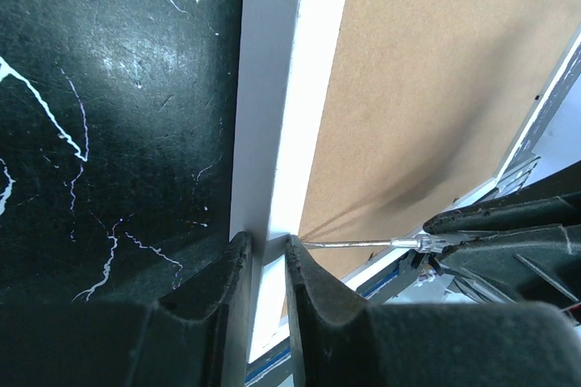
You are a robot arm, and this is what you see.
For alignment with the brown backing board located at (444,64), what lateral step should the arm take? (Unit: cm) right: 8.6 centimetres
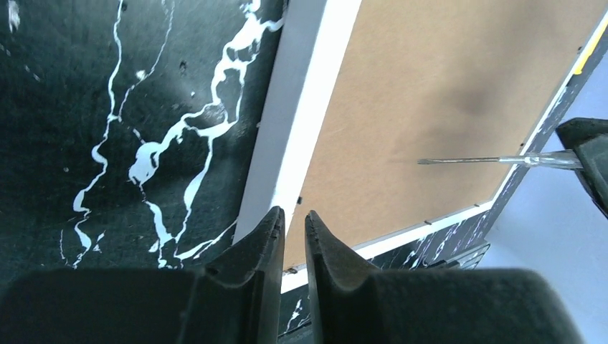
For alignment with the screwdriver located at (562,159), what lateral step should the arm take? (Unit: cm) right: 16.8 centimetres
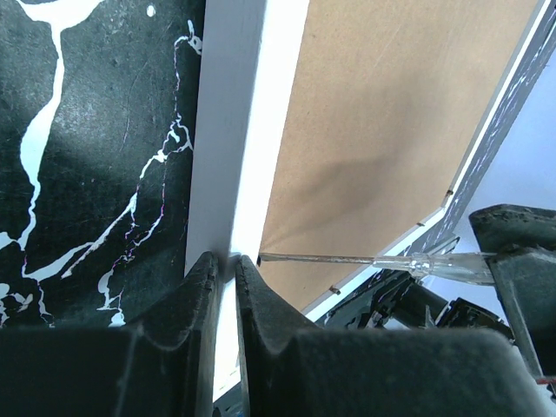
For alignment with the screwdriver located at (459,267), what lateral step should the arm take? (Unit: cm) right: 9.6 centimetres
